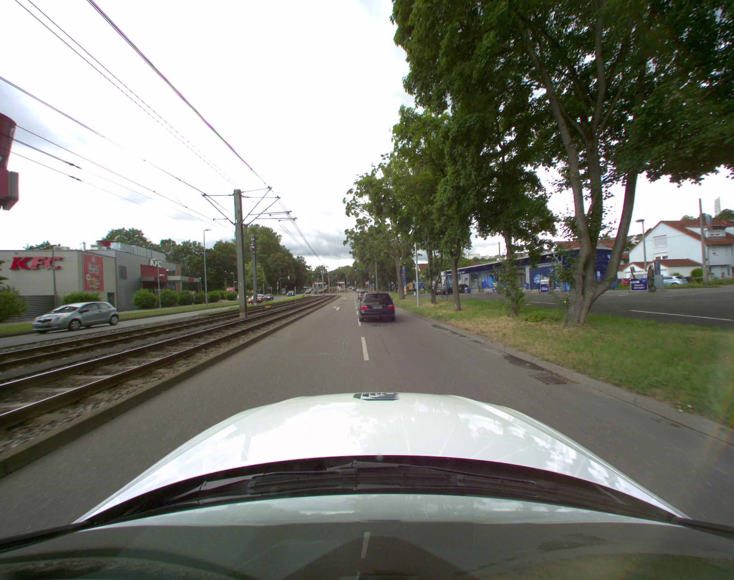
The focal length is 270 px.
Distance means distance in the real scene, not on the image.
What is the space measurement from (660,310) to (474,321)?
6408 millimetres

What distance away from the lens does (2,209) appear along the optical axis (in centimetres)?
2122

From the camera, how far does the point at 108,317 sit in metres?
16.7

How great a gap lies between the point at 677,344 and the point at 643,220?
20728 millimetres

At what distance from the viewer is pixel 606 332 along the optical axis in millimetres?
6047

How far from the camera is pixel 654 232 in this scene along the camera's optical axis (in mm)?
45082

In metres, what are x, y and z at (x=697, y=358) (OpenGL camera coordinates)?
(4.80, -1.02, -4.05)

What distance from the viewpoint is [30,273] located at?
1121 inches

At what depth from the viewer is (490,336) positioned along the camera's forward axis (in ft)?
24.9

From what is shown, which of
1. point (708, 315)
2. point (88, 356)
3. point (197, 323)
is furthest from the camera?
point (197, 323)

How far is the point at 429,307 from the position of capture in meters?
17.4

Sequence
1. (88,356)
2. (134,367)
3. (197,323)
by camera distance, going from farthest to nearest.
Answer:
(197,323), (88,356), (134,367)

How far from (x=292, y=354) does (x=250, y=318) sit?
10.4 metres

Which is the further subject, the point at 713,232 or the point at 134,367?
the point at 713,232

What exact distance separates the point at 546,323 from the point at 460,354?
11.0 feet

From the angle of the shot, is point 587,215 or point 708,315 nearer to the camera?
point 587,215

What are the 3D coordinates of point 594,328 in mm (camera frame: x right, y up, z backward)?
(5202, -913, -6422)

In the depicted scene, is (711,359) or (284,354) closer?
(711,359)

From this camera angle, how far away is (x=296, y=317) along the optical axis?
1450cm

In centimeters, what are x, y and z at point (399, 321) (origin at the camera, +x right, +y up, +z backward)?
(132, -159, -1337)

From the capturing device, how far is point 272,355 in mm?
6526

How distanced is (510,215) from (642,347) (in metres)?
5.74

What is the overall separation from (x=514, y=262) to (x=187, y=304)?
45.6 metres
